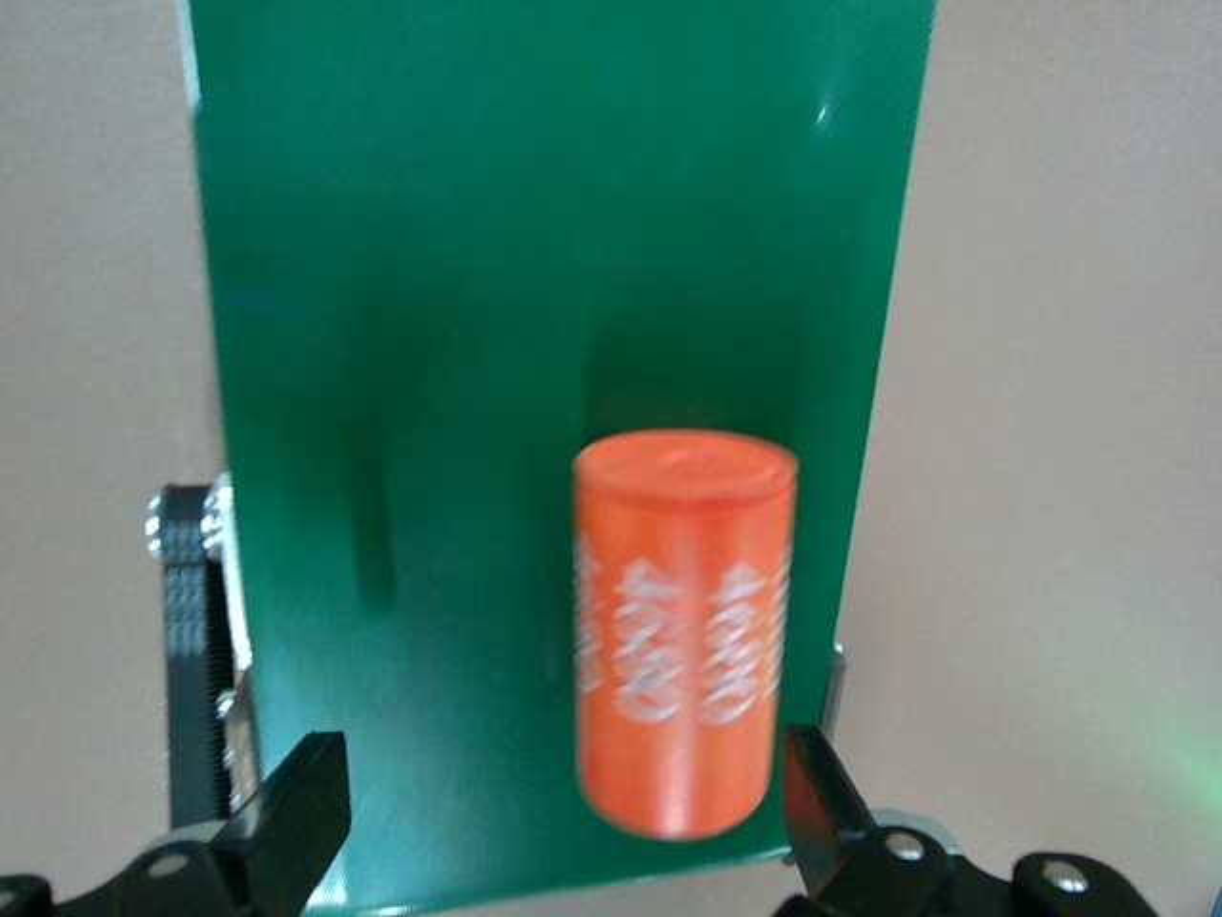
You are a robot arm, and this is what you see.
The width across the orange cylinder works out to 1.8 in.
Seen from the camera, the orange cylinder lies at a depth of 5.8 in.
In the real world, the longest dimension of the orange cylinder is about 3.6 in.
The conveyor belt appears at a camera distance of 6.1 in.
